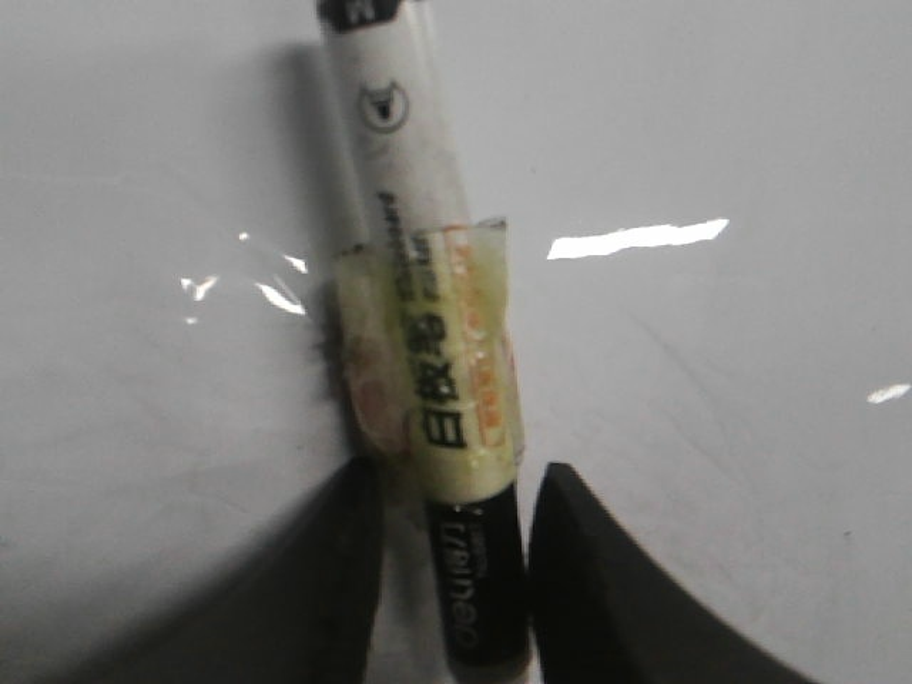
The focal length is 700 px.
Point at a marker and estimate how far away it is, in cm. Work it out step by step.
Location: (445, 305)
Edge pixels: (396, 342), (502, 321)
Size in pixels = sqrt((502 - 396)^2 + (342 - 321)^2) = 108 px
Real size: about 1.5 cm
Distance = focal length * real size / size in pixels = 700 * 1.5 / 108 = 9.7 cm
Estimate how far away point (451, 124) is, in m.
0.11
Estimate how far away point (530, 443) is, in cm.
12.7
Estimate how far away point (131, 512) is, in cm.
10.1
